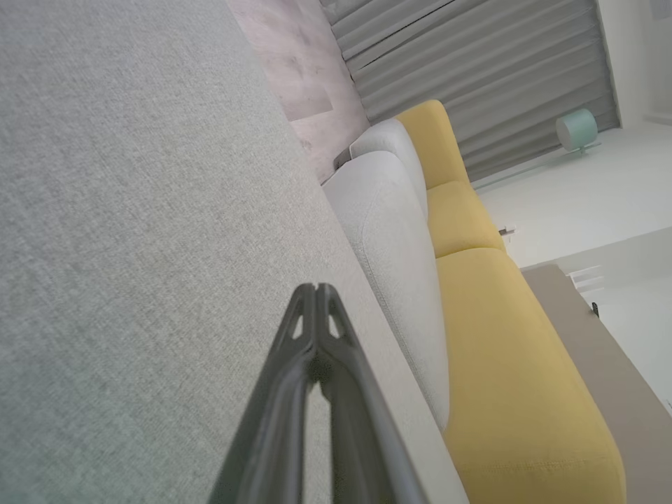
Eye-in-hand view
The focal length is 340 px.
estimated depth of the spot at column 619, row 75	292 centimeters
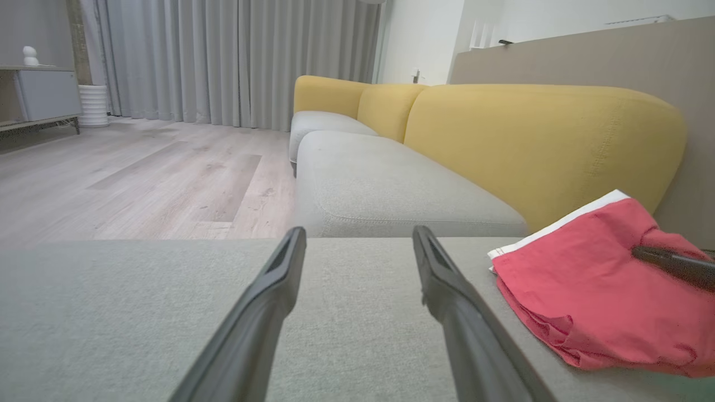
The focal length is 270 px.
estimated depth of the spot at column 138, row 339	19 centimeters
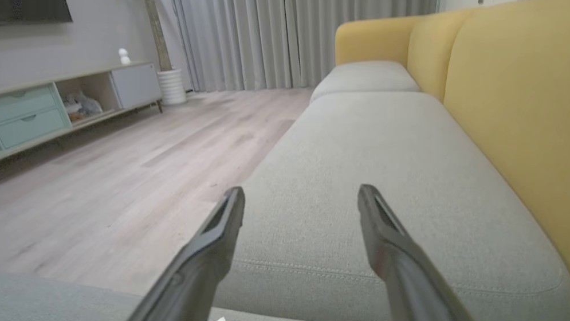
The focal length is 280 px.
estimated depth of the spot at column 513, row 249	36 centimeters
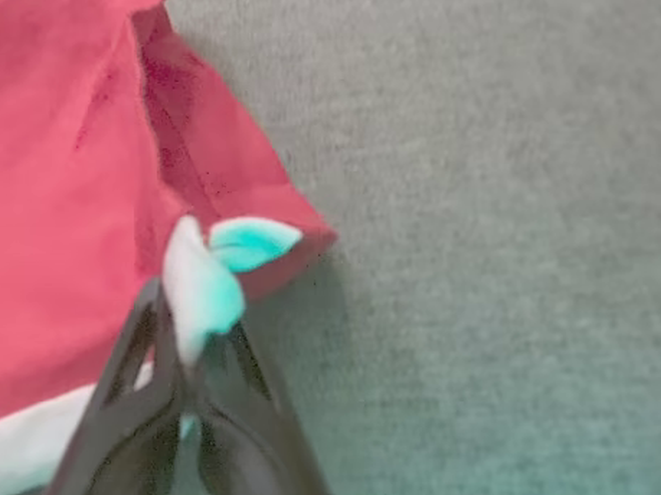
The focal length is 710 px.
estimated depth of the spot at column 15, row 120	16 centimeters
